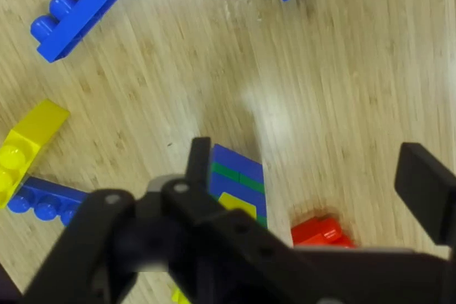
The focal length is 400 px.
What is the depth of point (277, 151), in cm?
47.1
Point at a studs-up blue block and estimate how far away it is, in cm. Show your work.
Pixel: (53, 199)
Endpoints: (41, 220), (52, 182)
Span in pixels = √((52 − 41)² + (220 − 182)²) = 40 px
Physical span ≈ 4.5 cm
Depth = focal length × physical span ÷ span in pixels = 400 × 4.5 ÷ 40 = 45.0 cm
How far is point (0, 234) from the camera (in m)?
0.53
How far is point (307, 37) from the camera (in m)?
0.41
